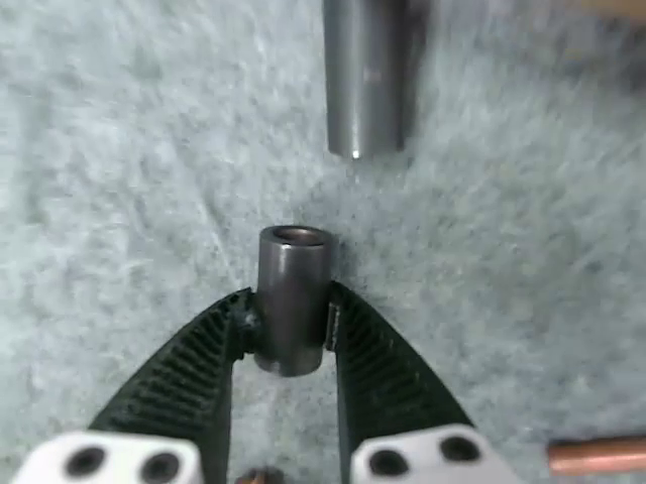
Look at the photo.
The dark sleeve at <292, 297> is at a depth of 0.12 metres.
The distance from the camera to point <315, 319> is 0.12 metres.
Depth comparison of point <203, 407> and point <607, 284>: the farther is point <607, 284>.
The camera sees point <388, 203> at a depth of 0.12 metres.
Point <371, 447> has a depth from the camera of 0.08 metres.
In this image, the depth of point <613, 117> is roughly 0.11 metres.
